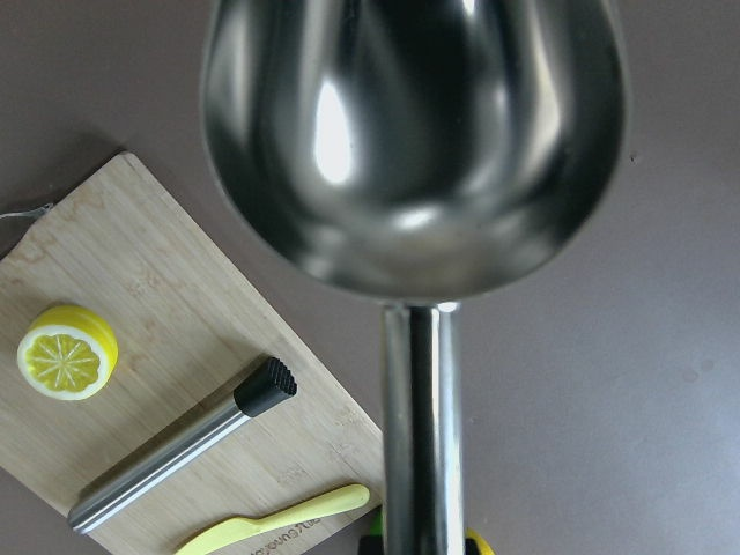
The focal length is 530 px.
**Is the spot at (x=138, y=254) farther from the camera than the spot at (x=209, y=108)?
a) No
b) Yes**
b) Yes

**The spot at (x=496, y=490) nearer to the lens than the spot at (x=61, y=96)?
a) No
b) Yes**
a) No

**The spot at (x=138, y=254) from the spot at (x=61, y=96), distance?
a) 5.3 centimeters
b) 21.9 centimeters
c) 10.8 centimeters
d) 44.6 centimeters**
c) 10.8 centimeters

